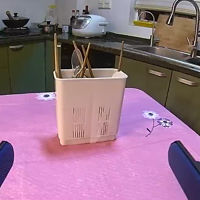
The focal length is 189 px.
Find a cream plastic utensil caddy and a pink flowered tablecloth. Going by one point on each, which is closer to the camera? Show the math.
Cream plastic utensil caddy: at (91, 106), depth ≈ 37.9 cm
Pink flowered tablecloth: at (80, 184), depth ≈ 30.6 cm
Comparison: 30.6 < 37.9
Closer: pink flowered tablecloth
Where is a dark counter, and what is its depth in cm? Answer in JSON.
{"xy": [164, 62], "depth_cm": 97.3}
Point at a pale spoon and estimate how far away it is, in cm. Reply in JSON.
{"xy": [77, 62], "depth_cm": 38.2}
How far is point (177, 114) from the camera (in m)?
0.979
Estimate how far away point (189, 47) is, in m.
1.197
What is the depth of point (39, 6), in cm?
216.7
